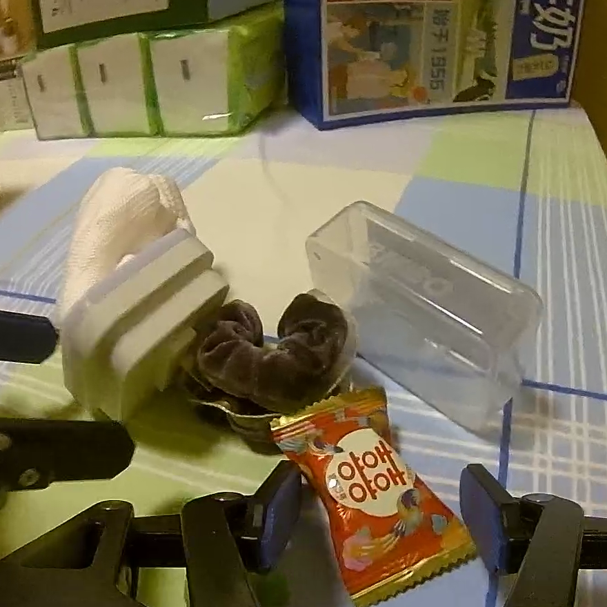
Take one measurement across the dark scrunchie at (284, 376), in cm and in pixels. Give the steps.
Physical span: about 4.6 cm
Edge pixels: (213, 321), (332, 369)
Apparent span = sqrt((332 - 213)^2 + (369 - 321)^2) = 128 px
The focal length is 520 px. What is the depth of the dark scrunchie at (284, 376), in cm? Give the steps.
Distance = focal length * physical span / apparent span = 520 * 4.6 / 128 = 18.7 cm
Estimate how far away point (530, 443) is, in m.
0.188
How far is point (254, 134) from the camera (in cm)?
39.5
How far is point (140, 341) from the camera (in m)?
0.152
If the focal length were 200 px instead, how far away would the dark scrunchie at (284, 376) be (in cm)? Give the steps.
Distance = focal length * physical span / apparent span = 200 * 4.6 / 128 = 7.2 cm
